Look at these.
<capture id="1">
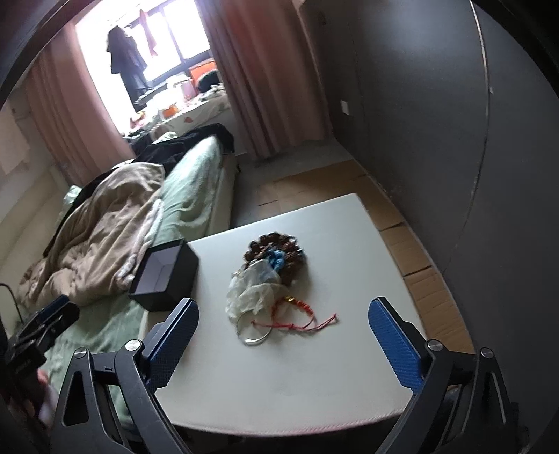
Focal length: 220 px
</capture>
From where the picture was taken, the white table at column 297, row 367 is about 22 cm away.
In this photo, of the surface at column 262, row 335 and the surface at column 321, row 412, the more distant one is the surface at column 262, row 335.
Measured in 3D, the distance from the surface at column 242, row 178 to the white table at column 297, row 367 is 154 cm.
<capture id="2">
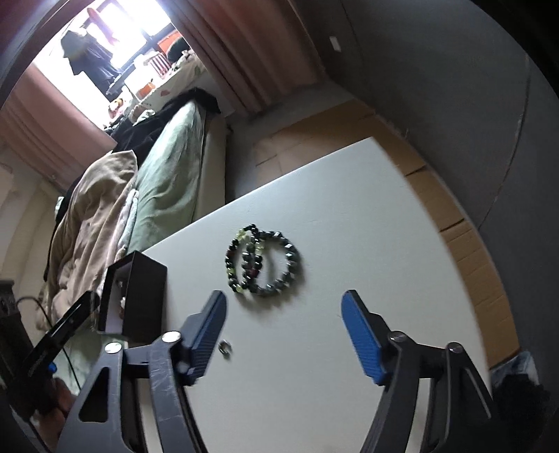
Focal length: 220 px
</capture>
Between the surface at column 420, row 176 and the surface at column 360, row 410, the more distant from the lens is the surface at column 420, row 176.
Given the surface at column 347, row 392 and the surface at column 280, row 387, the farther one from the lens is the surface at column 280, row 387.
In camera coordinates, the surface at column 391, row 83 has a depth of 57 cm.
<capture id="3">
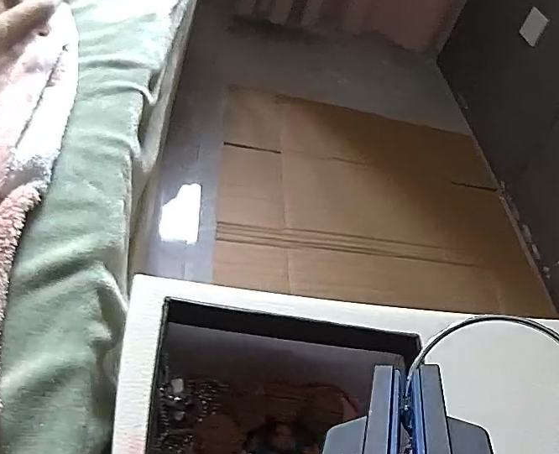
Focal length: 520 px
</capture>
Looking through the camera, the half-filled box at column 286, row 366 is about 20 cm away.
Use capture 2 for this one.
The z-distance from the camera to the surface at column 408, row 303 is 13 cm.
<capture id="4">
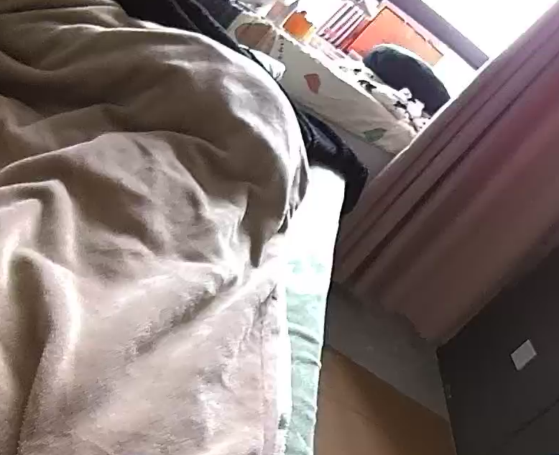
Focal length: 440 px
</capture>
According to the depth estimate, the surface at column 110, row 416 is 20 cm from the camera.
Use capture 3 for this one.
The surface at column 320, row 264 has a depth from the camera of 92 cm.
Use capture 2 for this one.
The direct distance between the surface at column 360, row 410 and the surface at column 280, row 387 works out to 7 cm.
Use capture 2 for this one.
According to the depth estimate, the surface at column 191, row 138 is 78 cm from the camera.
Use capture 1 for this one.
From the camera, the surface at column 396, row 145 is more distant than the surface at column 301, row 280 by 43 cm.
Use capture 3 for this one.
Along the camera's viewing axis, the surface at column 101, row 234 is 30 cm out.
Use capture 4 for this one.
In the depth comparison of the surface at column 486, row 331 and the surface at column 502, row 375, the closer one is the surface at column 502, row 375.
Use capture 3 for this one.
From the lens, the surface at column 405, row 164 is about 120 cm away.
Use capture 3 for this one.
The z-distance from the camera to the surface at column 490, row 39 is 134 cm.
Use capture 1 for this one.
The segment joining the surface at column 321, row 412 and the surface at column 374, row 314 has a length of 16 cm.
